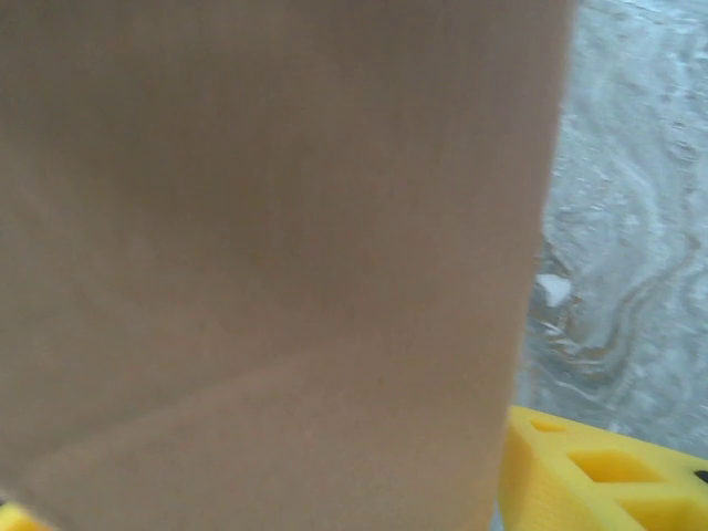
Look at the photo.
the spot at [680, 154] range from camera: 296 millimeters.
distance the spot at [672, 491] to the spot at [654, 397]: 175 millimeters.
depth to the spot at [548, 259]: 253 millimeters.
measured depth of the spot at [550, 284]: 242 millimeters.
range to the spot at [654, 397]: 201 millimeters.
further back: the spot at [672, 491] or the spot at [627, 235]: The spot at [627, 235].
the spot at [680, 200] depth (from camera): 271 millimeters.
